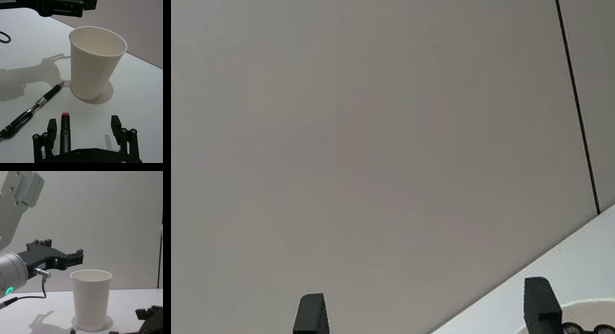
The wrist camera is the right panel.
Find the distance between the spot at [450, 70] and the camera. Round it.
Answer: Around 0.39m
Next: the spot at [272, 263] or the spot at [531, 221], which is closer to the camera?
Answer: The spot at [272, 263]
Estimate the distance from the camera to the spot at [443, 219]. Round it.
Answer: Around 0.41m
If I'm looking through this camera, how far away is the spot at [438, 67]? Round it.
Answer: Around 0.38m
